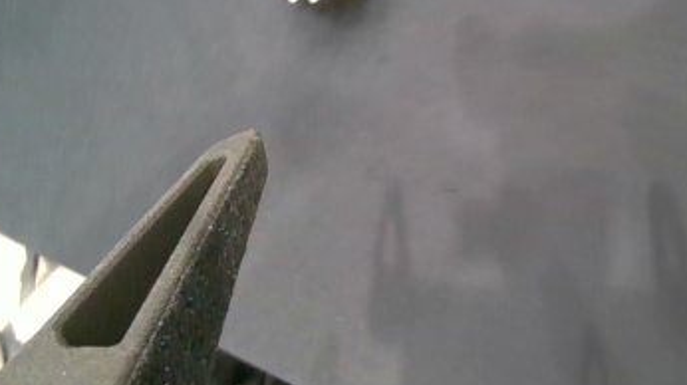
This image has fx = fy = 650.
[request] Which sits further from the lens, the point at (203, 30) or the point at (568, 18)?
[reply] the point at (203, 30)
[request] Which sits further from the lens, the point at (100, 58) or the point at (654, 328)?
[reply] the point at (100, 58)
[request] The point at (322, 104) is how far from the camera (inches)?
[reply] 10.7in
